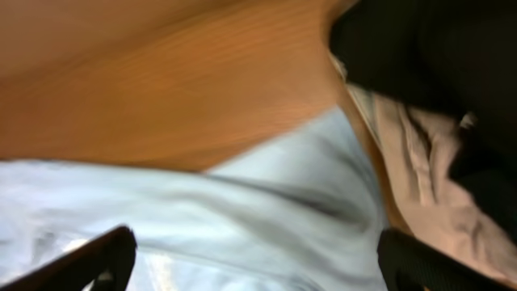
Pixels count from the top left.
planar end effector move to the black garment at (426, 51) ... Right by 85 mm; up by 60 mm
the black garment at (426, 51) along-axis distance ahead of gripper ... 67 mm
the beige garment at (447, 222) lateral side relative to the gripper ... Right
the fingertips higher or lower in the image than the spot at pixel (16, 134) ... Lower
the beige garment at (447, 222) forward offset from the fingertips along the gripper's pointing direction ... 86 mm
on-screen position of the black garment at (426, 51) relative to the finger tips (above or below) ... Above
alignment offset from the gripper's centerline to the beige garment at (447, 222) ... Right by 147 mm; down by 66 mm
